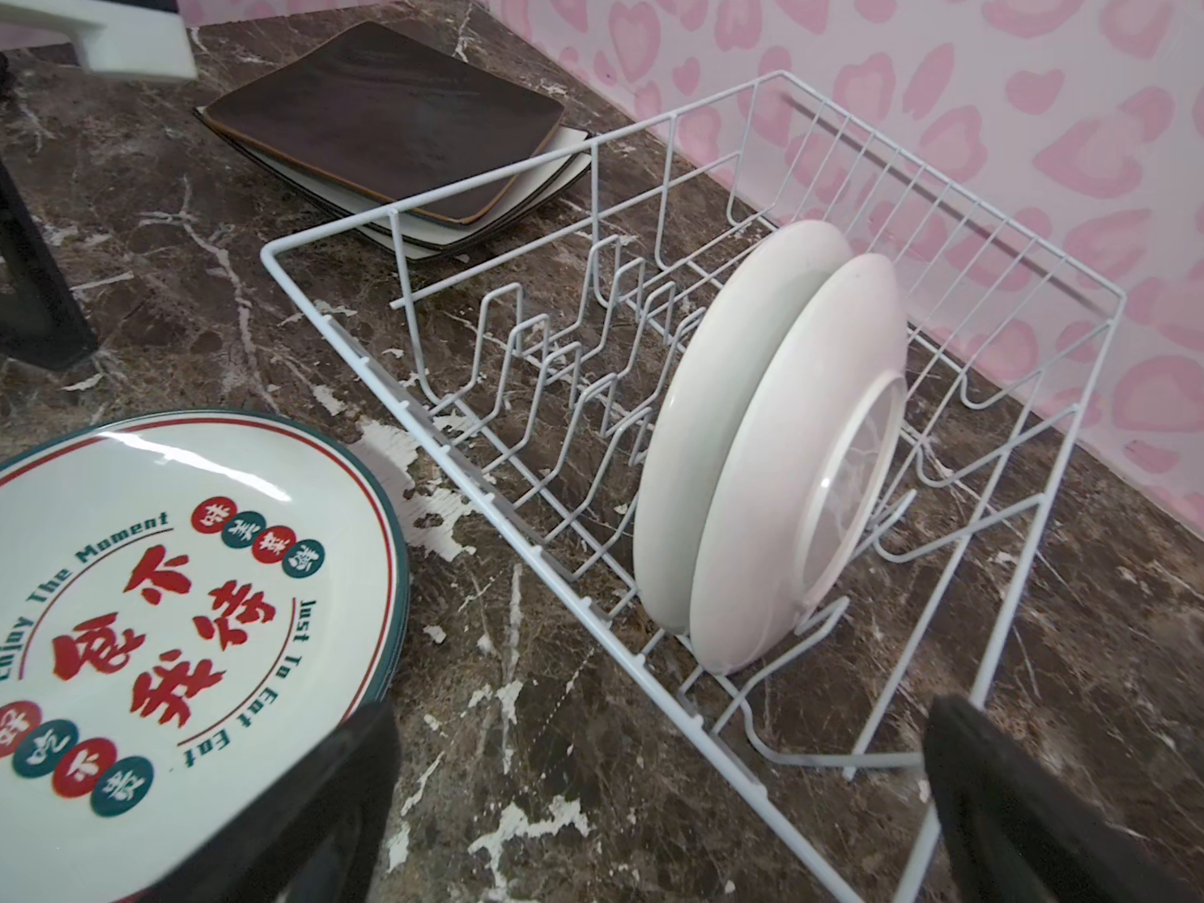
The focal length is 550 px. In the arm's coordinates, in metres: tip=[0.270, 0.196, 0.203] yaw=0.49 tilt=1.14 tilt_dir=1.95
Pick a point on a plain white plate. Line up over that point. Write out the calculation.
Plain white plate: pixel (807, 462)
Spot straight below the gripper: (556, 815)
Gap right in the picture ~ 0.071 m
Gap up in the picture ~ 0.093 m
Picture right, in the arm's axes = (cos(yaw), sin(yaw)) = (cos(0.49), sin(0.49)) = (0.882, 0.471)
Picture up, in the arm's axes = (-sin(yaw), cos(yaw)) = (-0.471, 0.882)
Move = gap right * picture right + gap up * picture up = 0.071 * (0.882, 0.471) + 0.093 * (-0.471, 0.882) = (0.019, 0.115) m
Goal = tip + move = (0.270, 0.196) + (0.019, 0.115) = (0.289, 0.311) m
Distance to move = sqrt(0.019**2 + 0.115**2) = 0.117 m
Lined up before moving (within 0.02 m)? 0.117 >= 0.02, so no
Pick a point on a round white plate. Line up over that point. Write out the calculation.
Round white plate: pixel (748, 321)
Spot straight below the gripper: (556, 815)
Gap right in the picture ~ 0.041 m
Gap up in the picture ~ 0.129 m
Picture right, in the arm's axes = (cos(yaw), sin(yaw)) = (cos(0.49), sin(0.49)) = (0.882, 0.471)
Picture up, in the arm's axes = (-sin(yaw), cos(yaw)) = (-0.471, 0.882)
Move = gap right * picture right + gap up * picture up = 0.041 * (0.882, 0.471) + 0.129 * (-0.471, 0.882) = (-0.025, 0.133) m
Goal = tip + move = (0.270, 0.196) + (-0.025, 0.133) = (0.245, 0.329) m
Distance to move = sqrt((-0.025)**2 + 0.133**2) = 0.135 m
Lined up before moving (within 0.02 m)? 0.135 >= 0.02, so no
